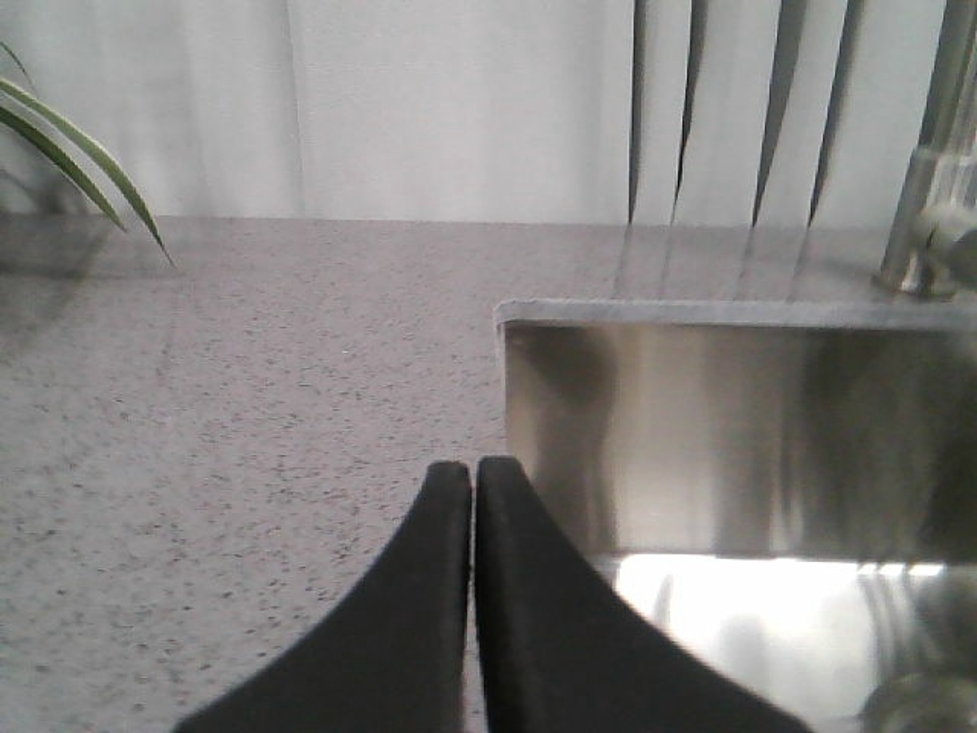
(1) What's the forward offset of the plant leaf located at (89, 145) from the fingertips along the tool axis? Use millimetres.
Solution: 355 mm
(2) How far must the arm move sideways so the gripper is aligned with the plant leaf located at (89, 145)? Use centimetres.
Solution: left by 22.0 cm
